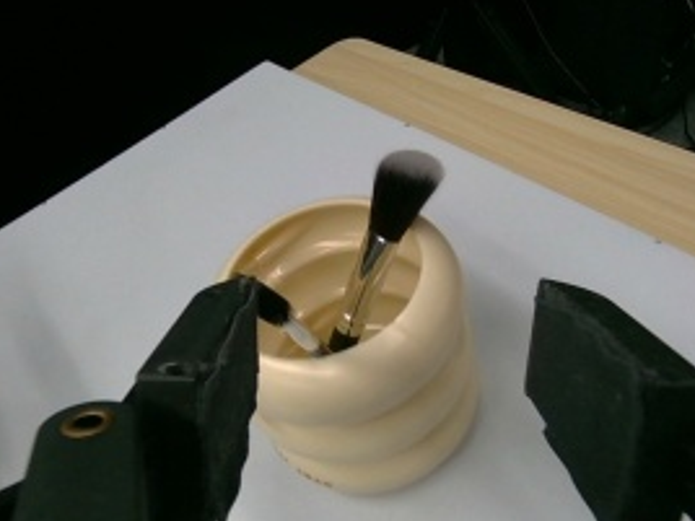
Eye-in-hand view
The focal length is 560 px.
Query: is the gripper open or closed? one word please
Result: open
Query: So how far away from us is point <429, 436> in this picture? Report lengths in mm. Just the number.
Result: 229
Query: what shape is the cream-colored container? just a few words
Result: round with bulging, ridged sides
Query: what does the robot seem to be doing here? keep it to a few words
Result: handling makeup brushes in a holder
